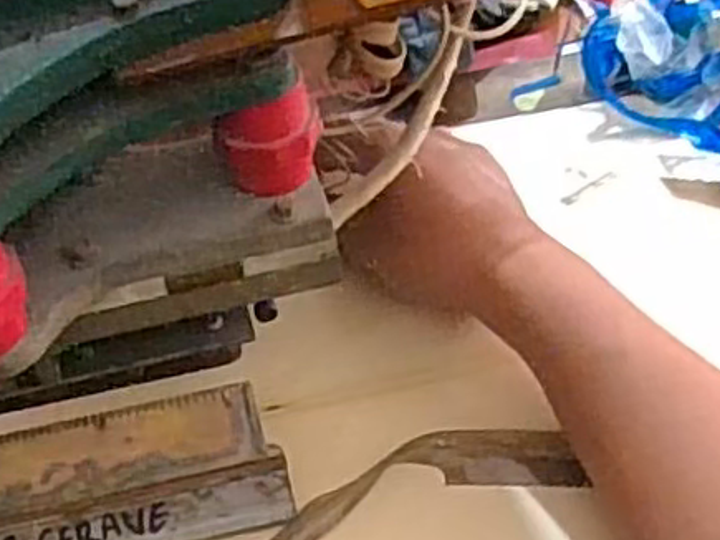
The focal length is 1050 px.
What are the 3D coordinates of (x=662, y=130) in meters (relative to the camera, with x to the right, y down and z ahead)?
(0.168, -0.078, 0.602)

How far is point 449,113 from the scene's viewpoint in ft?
2.066

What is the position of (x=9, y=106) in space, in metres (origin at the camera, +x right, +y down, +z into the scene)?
(-0.106, -0.050, 0.312)

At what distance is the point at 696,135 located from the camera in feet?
1.978

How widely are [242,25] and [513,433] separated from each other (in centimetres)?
21.2

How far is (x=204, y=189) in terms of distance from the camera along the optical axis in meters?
0.386

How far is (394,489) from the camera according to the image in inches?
17.56

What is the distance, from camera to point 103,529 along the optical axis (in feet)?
1.395

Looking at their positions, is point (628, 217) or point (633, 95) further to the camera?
point (633, 95)

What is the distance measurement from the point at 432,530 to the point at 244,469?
8.1cm

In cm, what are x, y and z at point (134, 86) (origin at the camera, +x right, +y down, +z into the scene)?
(-7.4, -6.0, 34.2)

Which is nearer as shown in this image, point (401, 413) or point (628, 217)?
point (401, 413)

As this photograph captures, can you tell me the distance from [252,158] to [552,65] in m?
0.310

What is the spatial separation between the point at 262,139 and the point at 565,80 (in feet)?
0.990

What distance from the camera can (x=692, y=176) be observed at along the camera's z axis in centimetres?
56.9

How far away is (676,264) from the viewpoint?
0.542 m

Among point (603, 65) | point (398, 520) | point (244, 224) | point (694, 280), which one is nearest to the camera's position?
point (244, 224)

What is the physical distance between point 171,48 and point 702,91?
367 millimetres

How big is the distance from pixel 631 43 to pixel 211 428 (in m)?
0.328

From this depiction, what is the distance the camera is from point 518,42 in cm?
66.3

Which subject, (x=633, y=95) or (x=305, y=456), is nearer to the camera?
(x=305, y=456)

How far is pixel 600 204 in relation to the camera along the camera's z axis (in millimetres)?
567

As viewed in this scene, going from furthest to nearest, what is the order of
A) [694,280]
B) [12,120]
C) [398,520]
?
[694,280] > [398,520] > [12,120]
